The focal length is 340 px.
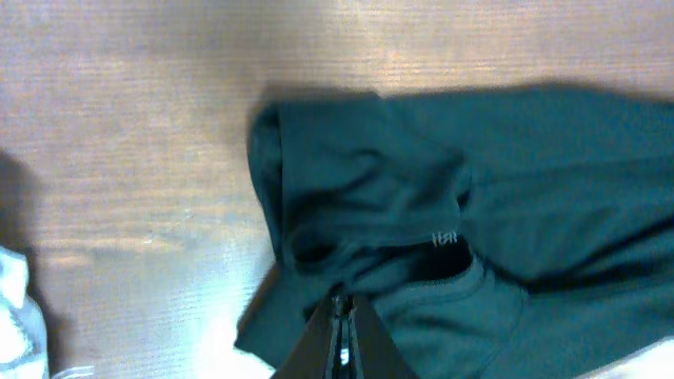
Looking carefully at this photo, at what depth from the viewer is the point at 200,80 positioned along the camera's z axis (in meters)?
0.253

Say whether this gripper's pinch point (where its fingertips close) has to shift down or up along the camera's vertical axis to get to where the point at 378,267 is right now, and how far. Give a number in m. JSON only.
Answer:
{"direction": "down", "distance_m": 0.026}

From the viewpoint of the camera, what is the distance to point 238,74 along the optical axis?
259mm

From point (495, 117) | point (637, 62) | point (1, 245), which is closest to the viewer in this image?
point (1, 245)

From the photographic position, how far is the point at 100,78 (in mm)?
241

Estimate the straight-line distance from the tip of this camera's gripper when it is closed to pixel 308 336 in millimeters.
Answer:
28

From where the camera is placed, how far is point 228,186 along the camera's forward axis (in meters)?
0.256

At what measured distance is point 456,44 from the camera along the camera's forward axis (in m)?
0.293

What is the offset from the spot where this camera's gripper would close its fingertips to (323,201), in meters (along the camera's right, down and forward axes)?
(-0.011, -0.025, 0.157)

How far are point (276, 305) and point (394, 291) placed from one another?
0.290ft

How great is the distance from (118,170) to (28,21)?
116 millimetres

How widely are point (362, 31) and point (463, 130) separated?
0.116m

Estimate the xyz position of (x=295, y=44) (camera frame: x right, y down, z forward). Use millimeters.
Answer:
(-35, -114, 267)

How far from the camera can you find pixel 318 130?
0.831 feet

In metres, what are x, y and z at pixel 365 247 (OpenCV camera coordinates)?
(0.020, 0.044, 0.259)

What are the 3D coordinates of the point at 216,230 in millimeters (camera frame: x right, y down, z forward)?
(-92, 30, 253)

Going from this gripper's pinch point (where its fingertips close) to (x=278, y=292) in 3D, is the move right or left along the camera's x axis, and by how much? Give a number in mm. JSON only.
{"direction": "left", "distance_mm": 45}

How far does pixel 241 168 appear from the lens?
25.8 centimetres

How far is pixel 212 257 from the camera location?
253 millimetres

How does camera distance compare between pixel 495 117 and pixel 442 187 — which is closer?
pixel 442 187

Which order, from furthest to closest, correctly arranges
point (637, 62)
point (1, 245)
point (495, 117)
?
point (637, 62) → point (495, 117) → point (1, 245)

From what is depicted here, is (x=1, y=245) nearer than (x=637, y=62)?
Yes

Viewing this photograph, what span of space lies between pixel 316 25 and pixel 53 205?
232 millimetres

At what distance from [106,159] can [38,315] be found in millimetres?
112

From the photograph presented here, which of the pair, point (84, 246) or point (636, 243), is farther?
point (636, 243)

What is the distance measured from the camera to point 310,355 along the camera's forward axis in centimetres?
6.1

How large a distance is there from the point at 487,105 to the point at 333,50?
0.139 m
